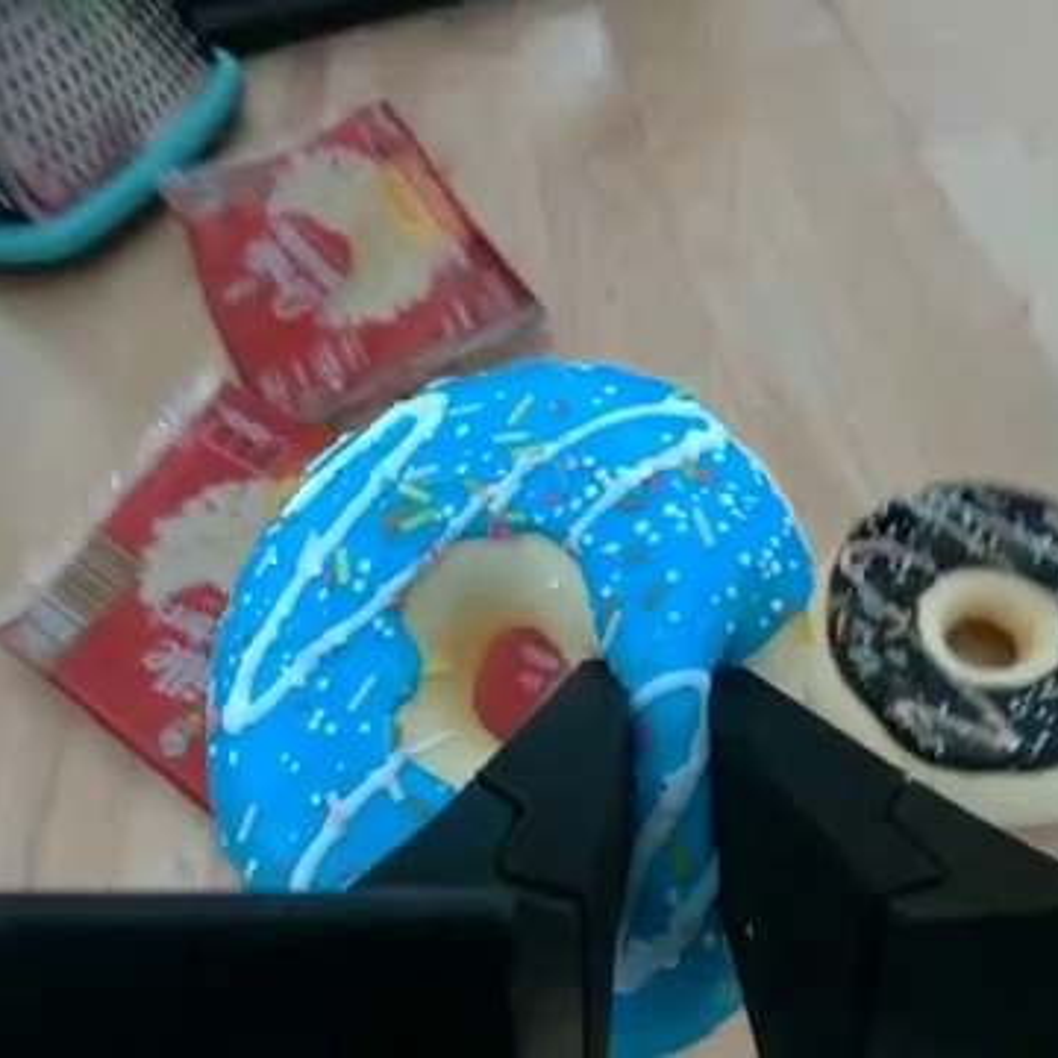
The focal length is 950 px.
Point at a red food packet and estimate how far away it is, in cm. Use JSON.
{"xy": [365, 295], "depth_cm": 33.8}
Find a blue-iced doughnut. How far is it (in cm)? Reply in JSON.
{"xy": [568, 454], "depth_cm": 11.4}
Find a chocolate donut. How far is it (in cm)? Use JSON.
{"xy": [1006, 645], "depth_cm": 22.1}
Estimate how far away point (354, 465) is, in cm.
12.4
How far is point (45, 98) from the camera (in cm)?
37.1
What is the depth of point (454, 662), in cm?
11.6
